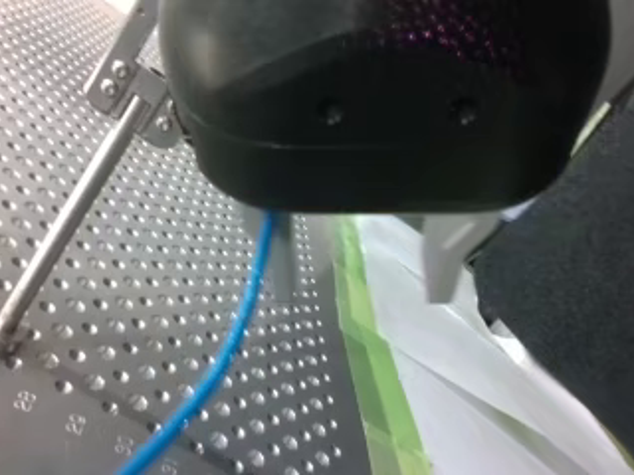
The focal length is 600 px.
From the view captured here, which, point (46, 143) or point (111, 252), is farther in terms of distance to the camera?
point (46, 143)

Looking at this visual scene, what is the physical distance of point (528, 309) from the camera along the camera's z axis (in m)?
0.813

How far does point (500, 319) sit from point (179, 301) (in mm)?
614

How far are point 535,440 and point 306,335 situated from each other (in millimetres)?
264

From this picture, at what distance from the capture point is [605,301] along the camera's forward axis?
2.446 ft

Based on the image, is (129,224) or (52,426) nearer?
(52,426)

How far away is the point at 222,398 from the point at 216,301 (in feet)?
0.262

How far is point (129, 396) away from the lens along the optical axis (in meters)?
0.254

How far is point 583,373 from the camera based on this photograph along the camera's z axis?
0.744 metres

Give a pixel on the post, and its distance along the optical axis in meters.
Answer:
(64, 222), 0.213 meters

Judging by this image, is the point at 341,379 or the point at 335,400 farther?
the point at 341,379

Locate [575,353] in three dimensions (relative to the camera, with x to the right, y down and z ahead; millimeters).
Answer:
(325, 146, 755)

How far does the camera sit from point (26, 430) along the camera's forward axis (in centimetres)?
20.9

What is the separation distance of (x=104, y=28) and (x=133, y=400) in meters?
0.528

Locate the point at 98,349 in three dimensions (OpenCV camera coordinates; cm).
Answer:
(-9.7, 4.9, 26.5)

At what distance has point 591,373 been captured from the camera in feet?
2.424

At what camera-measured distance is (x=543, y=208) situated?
0.862m

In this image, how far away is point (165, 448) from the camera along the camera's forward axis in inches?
9.41
